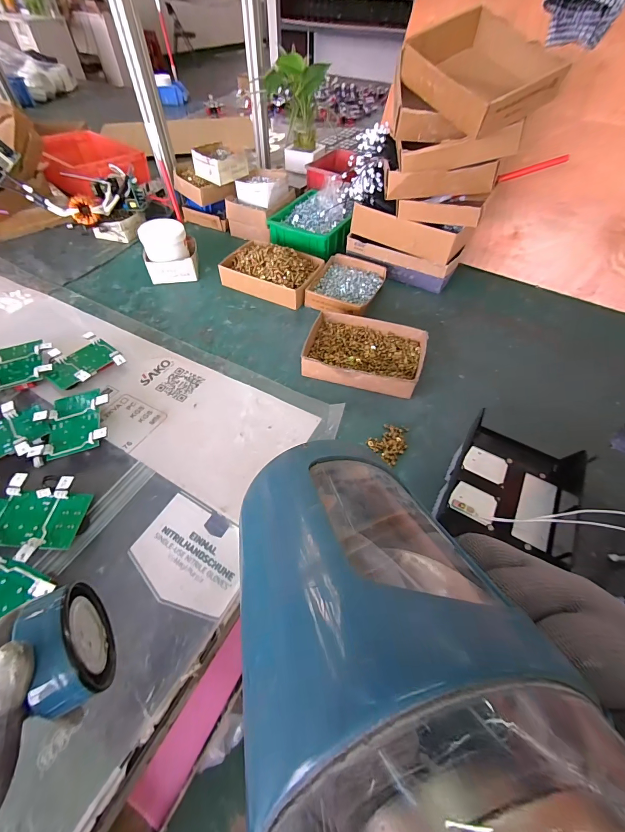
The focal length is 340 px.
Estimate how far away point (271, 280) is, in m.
0.759
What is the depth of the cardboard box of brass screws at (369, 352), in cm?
64.4
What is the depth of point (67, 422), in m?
0.514
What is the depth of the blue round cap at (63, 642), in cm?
23.6
